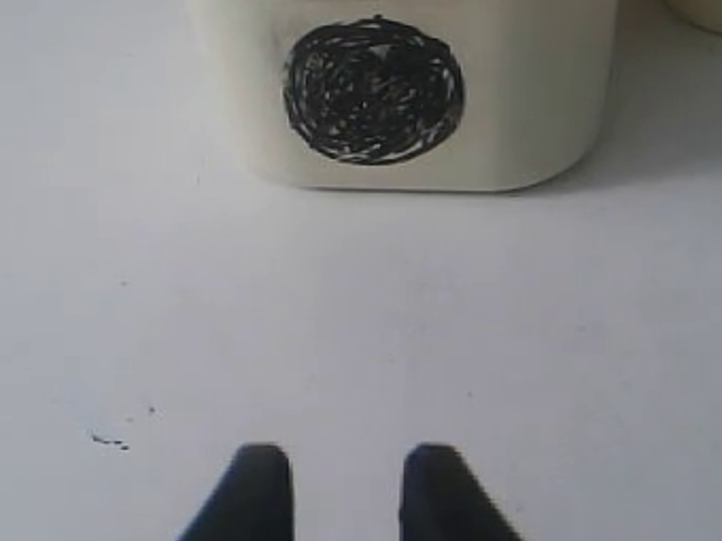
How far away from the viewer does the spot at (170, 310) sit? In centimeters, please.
38.4 cm
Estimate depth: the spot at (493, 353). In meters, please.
0.353 m
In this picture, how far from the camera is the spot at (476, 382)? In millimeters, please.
343 mm
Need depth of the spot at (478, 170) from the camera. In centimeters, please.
41.1 cm
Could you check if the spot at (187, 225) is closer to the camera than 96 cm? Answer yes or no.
Yes
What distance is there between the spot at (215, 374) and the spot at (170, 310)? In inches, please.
1.6 in
